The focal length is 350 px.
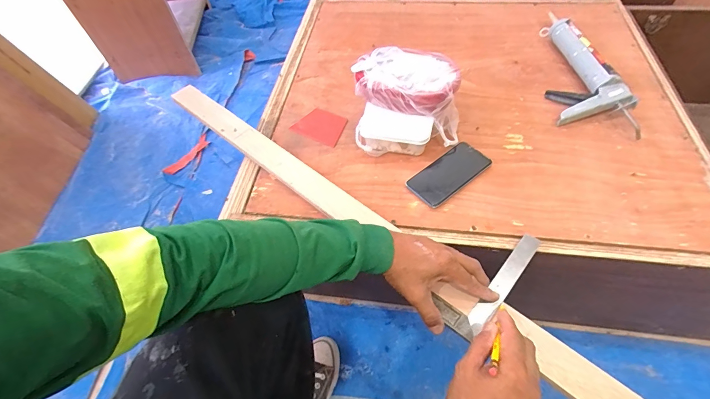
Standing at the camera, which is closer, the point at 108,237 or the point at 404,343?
the point at 108,237

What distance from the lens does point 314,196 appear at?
623mm

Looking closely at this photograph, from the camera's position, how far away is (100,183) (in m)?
1.111

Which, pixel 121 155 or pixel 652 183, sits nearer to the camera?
pixel 652 183

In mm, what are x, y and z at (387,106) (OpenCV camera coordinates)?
(61, -172, 649)

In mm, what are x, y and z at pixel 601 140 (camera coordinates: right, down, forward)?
(463, -112, 659)

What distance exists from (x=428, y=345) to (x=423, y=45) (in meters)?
0.722

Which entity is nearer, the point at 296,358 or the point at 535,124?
the point at 296,358

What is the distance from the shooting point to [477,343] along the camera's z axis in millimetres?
400

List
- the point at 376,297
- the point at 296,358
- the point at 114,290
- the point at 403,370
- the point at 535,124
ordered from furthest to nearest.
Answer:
the point at 376,297, the point at 403,370, the point at 535,124, the point at 296,358, the point at 114,290

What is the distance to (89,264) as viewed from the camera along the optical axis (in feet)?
0.907

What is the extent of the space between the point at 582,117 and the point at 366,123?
42.1cm

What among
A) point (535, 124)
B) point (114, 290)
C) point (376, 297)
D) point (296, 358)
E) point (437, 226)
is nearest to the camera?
point (114, 290)

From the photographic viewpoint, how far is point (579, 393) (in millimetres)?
428

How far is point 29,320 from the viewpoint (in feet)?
0.747

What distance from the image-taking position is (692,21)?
0.900 metres

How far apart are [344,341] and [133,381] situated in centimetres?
48.0

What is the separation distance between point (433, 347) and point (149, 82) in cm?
138.9

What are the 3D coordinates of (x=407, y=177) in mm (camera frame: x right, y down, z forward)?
(96, -39, 637)

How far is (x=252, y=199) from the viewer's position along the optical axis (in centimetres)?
63.5

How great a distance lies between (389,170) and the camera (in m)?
0.653

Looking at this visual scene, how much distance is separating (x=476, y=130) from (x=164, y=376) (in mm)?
640

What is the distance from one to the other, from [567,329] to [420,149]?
533 mm
